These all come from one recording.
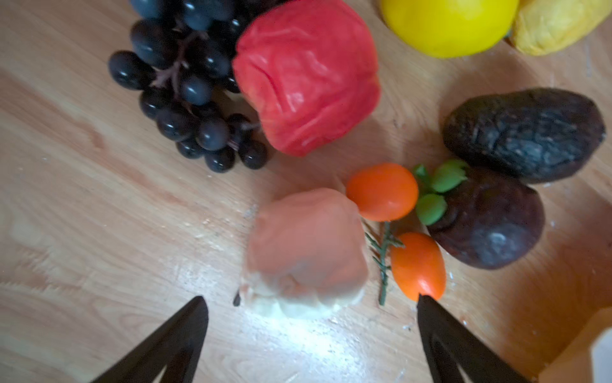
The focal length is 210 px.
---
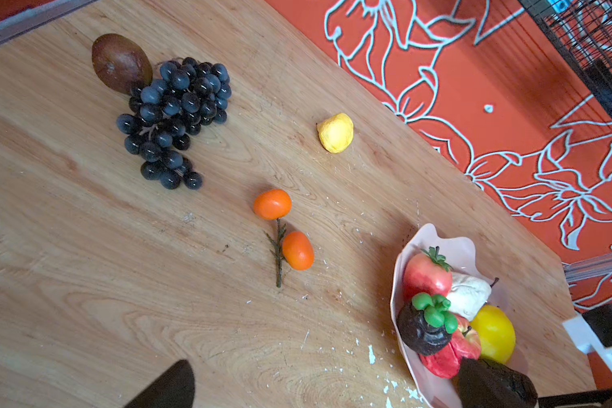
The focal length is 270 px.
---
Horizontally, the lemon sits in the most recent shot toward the right.
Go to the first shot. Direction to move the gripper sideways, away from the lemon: left.
